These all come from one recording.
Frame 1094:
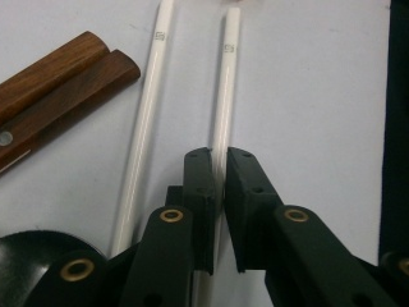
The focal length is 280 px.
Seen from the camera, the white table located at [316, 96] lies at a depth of 13.4 cm.
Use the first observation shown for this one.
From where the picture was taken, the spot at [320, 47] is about 14.8 cm away.
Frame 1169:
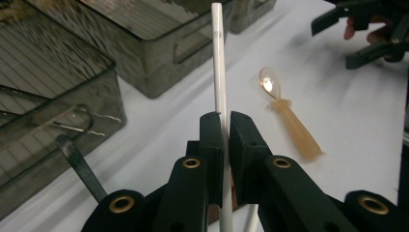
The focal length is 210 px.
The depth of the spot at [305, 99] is 27.2 cm.
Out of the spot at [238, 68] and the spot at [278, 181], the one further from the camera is the spot at [238, 68].
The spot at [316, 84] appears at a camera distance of 29.3 cm.
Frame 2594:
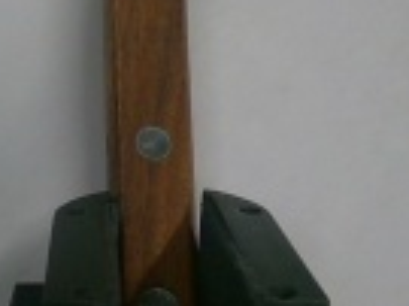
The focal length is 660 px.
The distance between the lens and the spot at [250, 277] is 7.5 cm.
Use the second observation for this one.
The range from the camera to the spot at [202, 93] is 25.4 cm.
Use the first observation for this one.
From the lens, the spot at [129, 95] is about 12.3 cm away.
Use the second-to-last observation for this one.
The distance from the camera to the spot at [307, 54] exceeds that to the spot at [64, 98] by 20.1 cm.
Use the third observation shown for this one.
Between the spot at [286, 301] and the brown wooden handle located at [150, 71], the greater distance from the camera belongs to the brown wooden handle located at [150, 71].
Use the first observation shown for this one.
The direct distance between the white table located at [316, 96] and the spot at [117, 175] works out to 9.8 cm.
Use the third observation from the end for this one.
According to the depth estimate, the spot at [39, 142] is 10.6 cm from the camera.
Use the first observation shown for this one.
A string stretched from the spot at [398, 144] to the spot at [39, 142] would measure 22.7 cm.
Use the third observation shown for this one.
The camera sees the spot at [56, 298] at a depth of 6.9 cm.
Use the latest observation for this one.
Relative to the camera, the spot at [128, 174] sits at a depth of 9.2 cm.
